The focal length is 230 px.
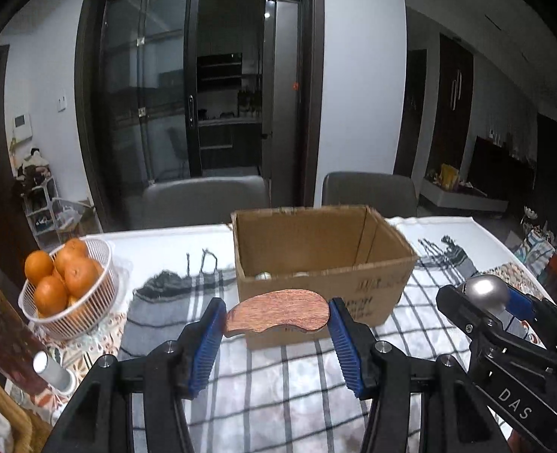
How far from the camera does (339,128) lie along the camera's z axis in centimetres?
131.1

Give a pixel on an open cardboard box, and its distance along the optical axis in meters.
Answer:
(316,251), 0.409 meters

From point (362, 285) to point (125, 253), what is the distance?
543mm

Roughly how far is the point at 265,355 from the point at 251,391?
0.061 m

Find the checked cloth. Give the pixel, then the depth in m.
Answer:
(278, 395), 0.243 m

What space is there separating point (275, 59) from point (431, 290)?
1.537 m

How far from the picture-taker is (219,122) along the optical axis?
2.940 metres

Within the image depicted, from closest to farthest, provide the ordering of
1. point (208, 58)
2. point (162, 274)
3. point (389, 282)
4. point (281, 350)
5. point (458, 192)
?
point (389, 282)
point (281, 350)
point (162, 274)
point (458, 192)
point (208, 58)

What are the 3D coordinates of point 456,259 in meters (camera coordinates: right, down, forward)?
(0.491, 0.081, 0.496)

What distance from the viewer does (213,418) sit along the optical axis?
8.11 inches

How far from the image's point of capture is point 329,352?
302 millimetres

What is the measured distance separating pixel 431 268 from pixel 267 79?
1.434 meters

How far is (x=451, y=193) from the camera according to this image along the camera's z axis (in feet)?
6.832

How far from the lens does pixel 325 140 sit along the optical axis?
4.402 feet

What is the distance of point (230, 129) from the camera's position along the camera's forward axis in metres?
3.015

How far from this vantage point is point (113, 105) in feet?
3.540

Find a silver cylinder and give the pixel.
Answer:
(53, 372)

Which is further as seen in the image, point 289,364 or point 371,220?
point 371,220

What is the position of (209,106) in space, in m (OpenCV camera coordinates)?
(-1.023, -1.842, 3.070)

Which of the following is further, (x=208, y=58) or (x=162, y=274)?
(x=208, y=58)
